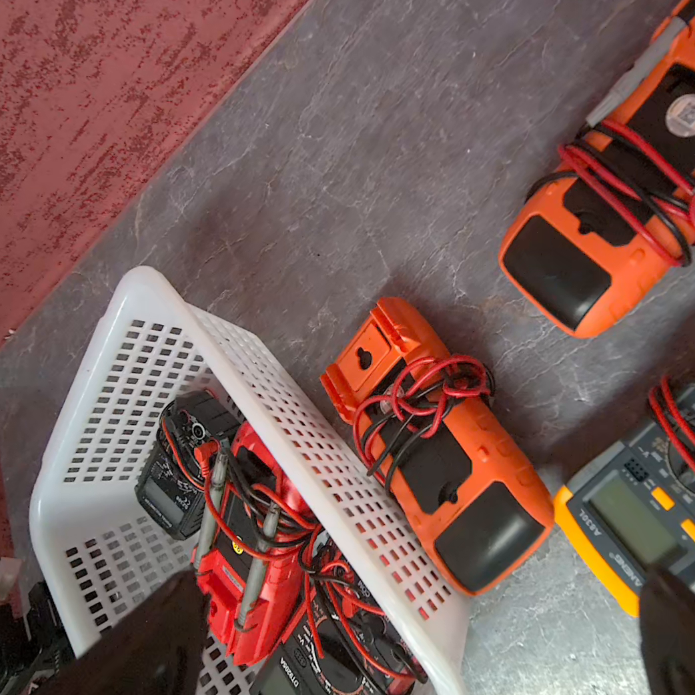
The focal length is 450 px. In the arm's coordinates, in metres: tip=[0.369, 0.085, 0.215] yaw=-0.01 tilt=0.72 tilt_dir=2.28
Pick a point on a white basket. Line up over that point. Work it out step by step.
White basket: at (162, 346)
Spot straight below the gripper: (586, 452)
Offset right in the image: about -0.314 m
Offset up in the image: about 0.062 m
Image right, in the arm's axes = (cos(yaw), sin(yaw)) = (cos(-0.01), sin(-0.01)) = (1.000, -0.010)
Image up, in the arm's axes = (-sin(yaw), cos(yaw)) = (0.010, 1.000)
Move = offset right * image right + offset up * image up = -0.314 * (1.000, -0.010) + 0.062 * (0.010, 1.000) = (-0.313, 0.065) m
Target = tip + move = (0.369, 0.085) + (-0.313, 0.065) = (0.056, 0.150) m
Length of the move = sqrt((-0.313)^2 + 0.065^2) = 0.320 m
Lined up to begin with (within 0.02 m)? 0.320 >= 0.02, so no
